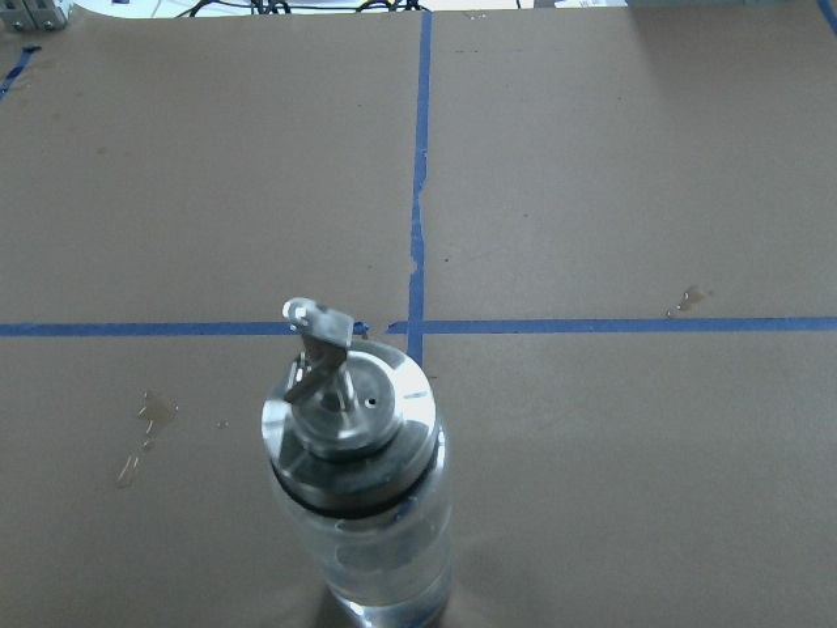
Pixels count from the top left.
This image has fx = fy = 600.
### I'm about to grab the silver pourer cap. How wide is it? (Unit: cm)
about 5.0 centimetres

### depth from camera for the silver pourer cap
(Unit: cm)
about 16.6 centimetres

